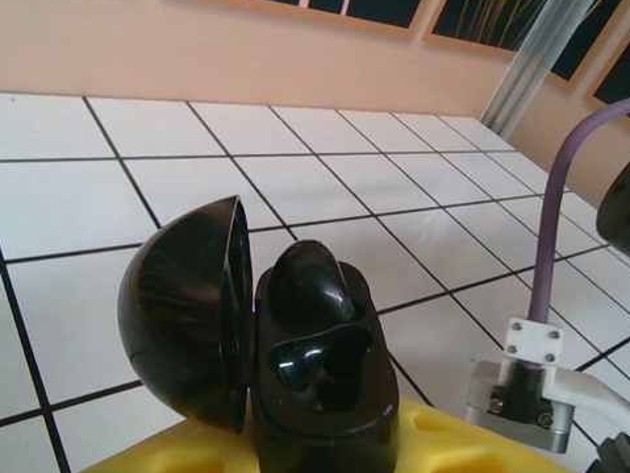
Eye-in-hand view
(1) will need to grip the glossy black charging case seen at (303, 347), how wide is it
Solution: Somewhere near 4.6cm.
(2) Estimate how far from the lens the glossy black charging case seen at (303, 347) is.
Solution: 7.6cm.
